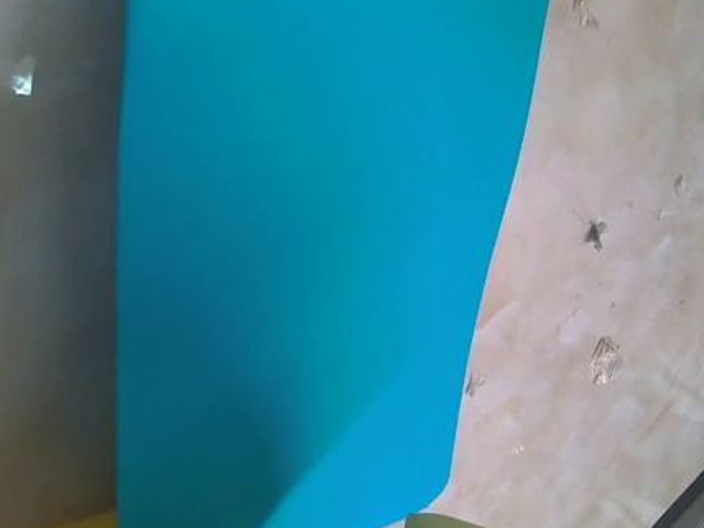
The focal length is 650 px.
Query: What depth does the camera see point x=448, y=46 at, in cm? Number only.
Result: 11.3
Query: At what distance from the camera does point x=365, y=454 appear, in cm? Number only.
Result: 12.1
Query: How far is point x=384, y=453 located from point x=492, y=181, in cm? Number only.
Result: 5.8
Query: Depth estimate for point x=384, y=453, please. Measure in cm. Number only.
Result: 12.6
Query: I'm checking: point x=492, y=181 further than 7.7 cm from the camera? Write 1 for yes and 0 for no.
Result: 1
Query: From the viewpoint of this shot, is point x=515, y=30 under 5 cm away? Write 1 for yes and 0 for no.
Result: 0
